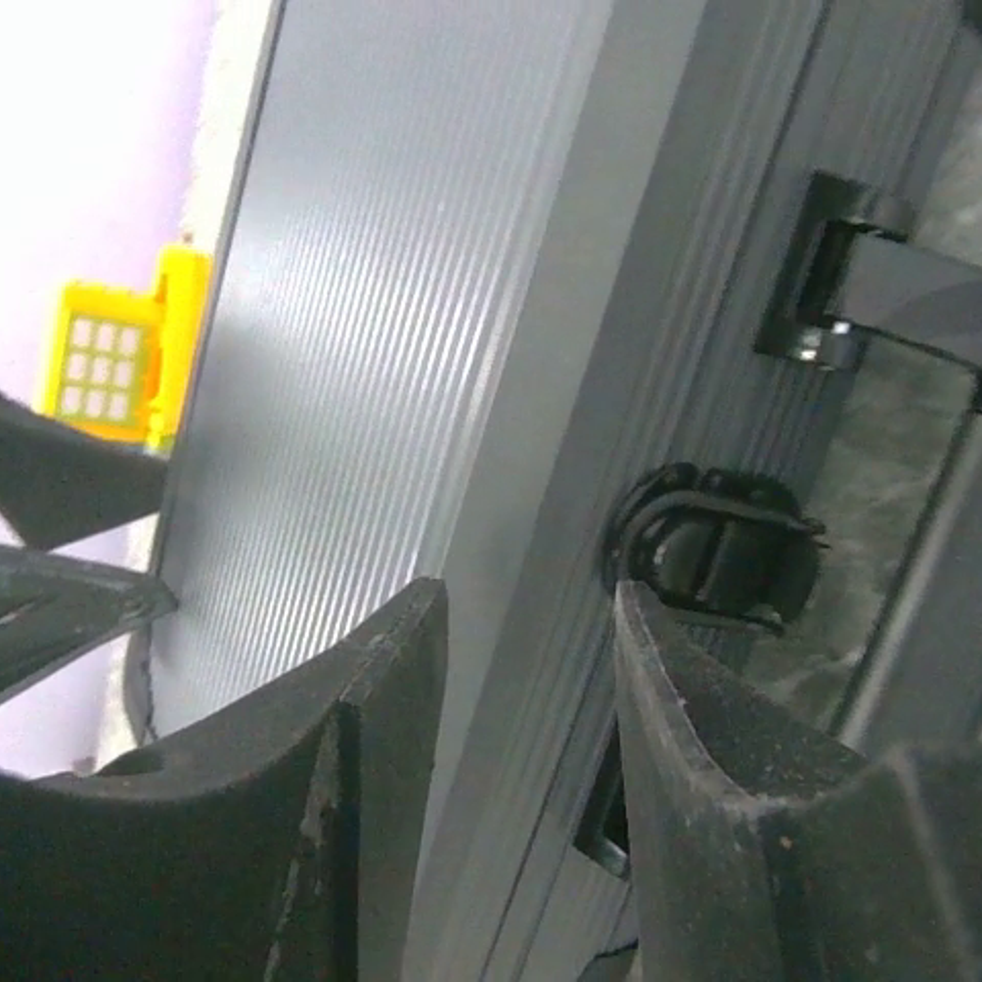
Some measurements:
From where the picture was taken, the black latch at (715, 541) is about 7 inches away.
